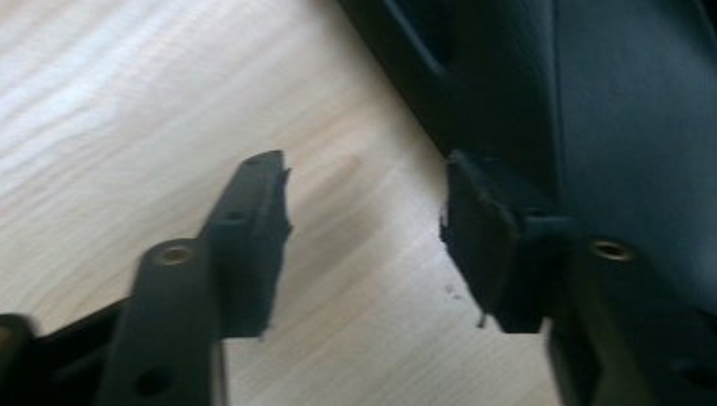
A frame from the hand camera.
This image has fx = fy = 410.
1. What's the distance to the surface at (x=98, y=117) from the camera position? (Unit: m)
Approximately 0.13 m.
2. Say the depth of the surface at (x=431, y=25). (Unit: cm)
Approximately 13 cm.
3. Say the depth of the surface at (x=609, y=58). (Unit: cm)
Approximately 15 cm.
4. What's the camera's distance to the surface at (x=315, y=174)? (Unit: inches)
Approximately 6 in.
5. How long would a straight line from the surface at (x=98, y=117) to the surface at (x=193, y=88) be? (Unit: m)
Approximately 0.03 m.
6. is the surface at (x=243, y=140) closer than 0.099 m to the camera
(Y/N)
N.
